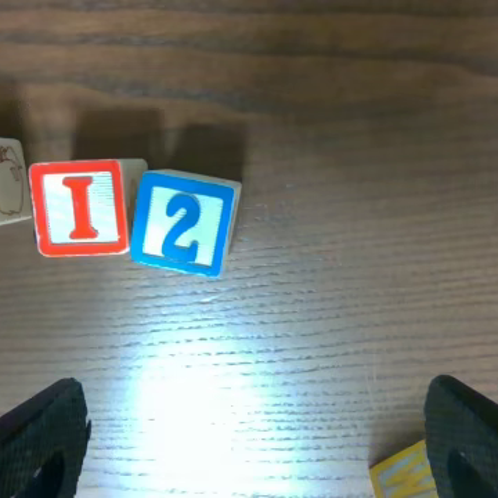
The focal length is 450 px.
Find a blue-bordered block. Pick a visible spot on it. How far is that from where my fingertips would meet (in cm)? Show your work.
Where the fingertips would meet: pixel (248, 411), depth ≈ 9.5 cm
Blue-bordered block: pixel (187, 202), depth ≈ 13.8 cm
Forward = object depth - fingertip depth = 13.8 - 9.5 = 4.3 cm
Right of the fingertips ≈ -1.9 cm
Down from the fingertips ≈ -4.8 cm
Total distance = sqrt(forward^2 + right^2 + down^2) = sqrt(4.3^2 + (-1.9)^2 + (-4.8)^2) = 6.7 cm
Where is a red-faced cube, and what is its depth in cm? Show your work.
Pixel: (82, 188)
Opposite edges: (33, 209), (131, 206)
Span in the image = sqrt((131 - 33)^2 + (209 - 206)^2) = 98 px
Actual span ≈ 3.1 cm
Distance from the camera = focal length * actual span / span in the image = 450 * 3.1 / 98 = 14.2 cm
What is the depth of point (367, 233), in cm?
16.8
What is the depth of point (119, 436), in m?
0.19
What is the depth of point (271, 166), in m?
0.17
